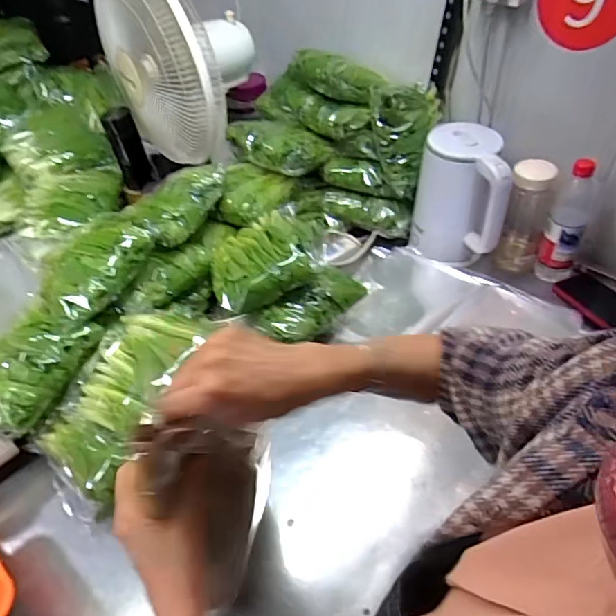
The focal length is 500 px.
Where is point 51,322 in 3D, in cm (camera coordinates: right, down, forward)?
(-37.0, 2.0, 72.3)

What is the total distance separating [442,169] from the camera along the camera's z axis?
85.4 centimetres

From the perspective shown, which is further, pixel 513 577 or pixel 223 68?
pixel 223 68

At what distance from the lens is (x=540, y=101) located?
2.705ft

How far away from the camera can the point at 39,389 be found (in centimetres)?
68.2

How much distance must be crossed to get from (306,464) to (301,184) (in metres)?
0.565

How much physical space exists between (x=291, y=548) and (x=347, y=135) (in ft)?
2.365

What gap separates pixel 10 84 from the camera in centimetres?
121.3

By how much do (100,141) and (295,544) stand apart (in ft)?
3.182

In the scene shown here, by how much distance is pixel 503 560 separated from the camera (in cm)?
24.8

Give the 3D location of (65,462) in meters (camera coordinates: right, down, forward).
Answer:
(-0.323, 0.206, 0.667)

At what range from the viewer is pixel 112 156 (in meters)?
1.158

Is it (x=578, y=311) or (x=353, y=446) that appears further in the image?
(x=578, y=311)

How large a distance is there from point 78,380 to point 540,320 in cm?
75.0

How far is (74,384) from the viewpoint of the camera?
72.8cm

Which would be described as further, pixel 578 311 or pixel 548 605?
pixel 578 311

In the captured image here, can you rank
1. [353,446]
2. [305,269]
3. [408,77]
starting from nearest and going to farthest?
[353,446] → [305,269] → [408,77]

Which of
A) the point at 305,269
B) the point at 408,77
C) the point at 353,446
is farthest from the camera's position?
the point at 408,77

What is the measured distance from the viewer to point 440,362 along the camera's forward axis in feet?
1.563

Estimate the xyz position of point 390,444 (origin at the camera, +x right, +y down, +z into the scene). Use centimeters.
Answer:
(11.6, 19.3, 70.8)

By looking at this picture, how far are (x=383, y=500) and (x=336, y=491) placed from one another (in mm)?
63

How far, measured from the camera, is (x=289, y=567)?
0.604m

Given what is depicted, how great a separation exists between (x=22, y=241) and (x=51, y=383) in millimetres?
514
